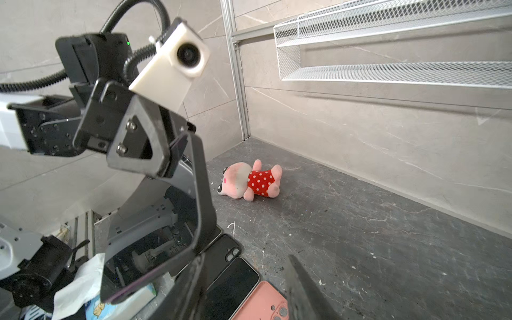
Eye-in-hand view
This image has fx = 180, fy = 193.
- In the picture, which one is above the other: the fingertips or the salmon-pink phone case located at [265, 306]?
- the fingertips
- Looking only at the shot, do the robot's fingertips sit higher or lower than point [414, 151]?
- lower
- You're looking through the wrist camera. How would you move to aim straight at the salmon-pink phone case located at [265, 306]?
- right: 0.034 m, down: 0.284 m
